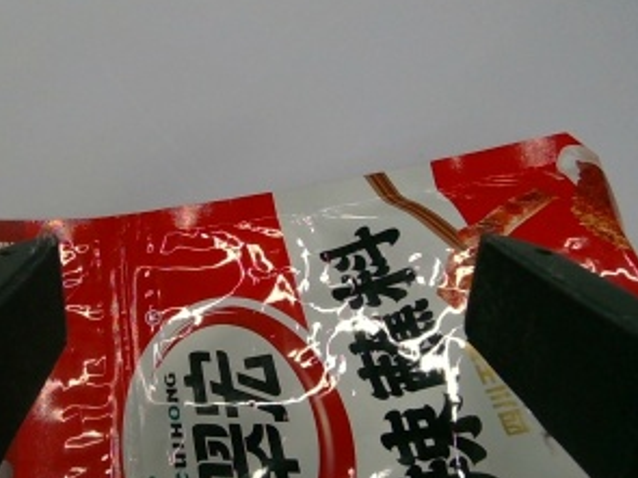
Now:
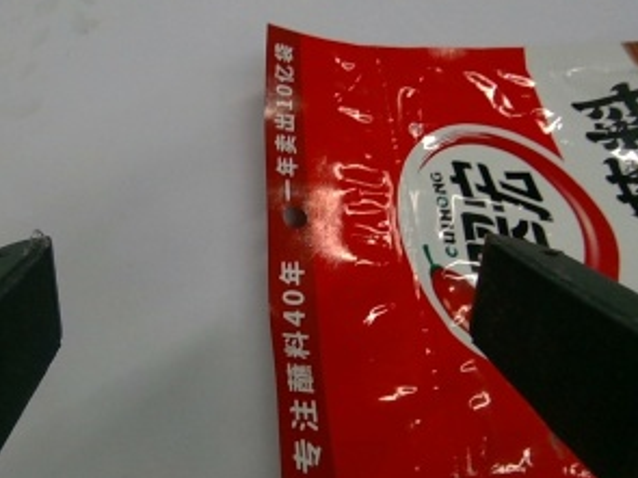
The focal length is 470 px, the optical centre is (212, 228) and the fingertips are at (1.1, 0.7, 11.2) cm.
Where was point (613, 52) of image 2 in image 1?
[357, 187]
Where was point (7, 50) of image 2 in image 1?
out of view
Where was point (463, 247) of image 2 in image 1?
[195, 471]
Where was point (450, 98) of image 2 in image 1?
[194, 268]
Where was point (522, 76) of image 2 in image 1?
[271, 228]
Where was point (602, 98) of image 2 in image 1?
[347, 245]
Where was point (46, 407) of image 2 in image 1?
out of view
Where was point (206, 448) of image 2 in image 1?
out of view
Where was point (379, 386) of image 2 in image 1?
out of view
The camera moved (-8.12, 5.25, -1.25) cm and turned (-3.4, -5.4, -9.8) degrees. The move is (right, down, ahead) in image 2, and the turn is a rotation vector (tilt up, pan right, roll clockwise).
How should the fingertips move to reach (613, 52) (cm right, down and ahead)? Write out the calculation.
In image 1: (357, 187)
Lens distortion: small
Corrected for the turn = (357, 187) rotated by (3.4, 5.4, 9.8) degrees = (415, 187)
Shift in x = 415 - 613 = -198 px
Pixels from centre = 415 - 212 = 203 px
Depth = (focal length * move right - pixels from centre * move ahead) / shift = (470 * (-8.12) - 203 * (-1.25)) / (-198) = (-3816.4 - (-253.75)) / (-198) = -3562.65 / (-198) = 18.0 cm
Right of the camera ~ 15.5 cm
Down from the camera ~ -6.8 cm
Offset = (right, down, depth) - fingertips = (15.5, -6.8, 18.0) - (1.1, 0.7, 11.2) = (14.4, -7.5, 6.8) cm
Between the fingers? no
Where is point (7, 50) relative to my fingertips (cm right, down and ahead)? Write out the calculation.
In image 1: out of view, so can't triangulate
Estimated depth ~ 21.9 cm
Right of the camera = (x - centre x) * depth / focal length = (7 - 212) * 21.9 / 470 = -9.6 cm
Down from the camera = (y - centre y) * depth / focal length = (50 - 228) * 21.9 / 470 = -8.3 cm
Offset = (right, down, depth) - fingertips = (-9.6, -8.3, 21.9) - (1.1, 0.7, 11.2) = (-10.7, -9.0, 10.7) cm
Between the fingers? no
